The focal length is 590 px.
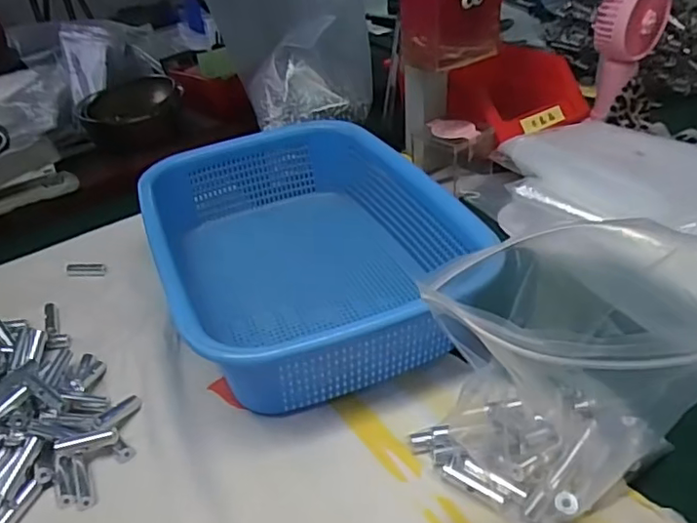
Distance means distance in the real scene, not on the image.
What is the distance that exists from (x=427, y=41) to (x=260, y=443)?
13.43 inches

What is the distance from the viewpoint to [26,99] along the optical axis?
2.533 feet

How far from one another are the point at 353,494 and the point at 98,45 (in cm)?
63.0

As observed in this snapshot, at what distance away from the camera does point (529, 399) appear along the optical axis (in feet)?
1.127

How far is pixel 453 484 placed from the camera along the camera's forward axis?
318 mm

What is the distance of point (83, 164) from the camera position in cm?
64.9

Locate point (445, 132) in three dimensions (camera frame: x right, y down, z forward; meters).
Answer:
(0.090, -0.121, 0.560)

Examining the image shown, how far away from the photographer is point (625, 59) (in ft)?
2.011

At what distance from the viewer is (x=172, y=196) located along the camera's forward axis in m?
0.494

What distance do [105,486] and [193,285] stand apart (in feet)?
0.513

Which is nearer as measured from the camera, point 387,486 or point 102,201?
point 387,486

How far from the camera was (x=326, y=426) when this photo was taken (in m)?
0.358

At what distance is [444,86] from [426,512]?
15.87 inches

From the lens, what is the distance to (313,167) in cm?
56.9

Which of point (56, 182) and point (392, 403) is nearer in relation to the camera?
point (392, 403)

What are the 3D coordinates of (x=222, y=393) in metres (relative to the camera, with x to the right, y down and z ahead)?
(-0.083, 0.087, 0.385)

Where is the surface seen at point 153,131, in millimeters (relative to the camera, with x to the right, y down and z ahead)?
(-238, -159, 712)

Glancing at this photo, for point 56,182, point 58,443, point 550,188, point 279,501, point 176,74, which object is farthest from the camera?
point 176,74

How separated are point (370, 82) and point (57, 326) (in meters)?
0.370

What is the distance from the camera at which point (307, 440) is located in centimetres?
34.9

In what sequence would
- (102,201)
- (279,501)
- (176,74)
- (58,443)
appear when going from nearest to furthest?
(279,501)
(58,443)
(102,201)
(176,74)

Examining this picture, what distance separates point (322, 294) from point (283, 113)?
245 millimetres
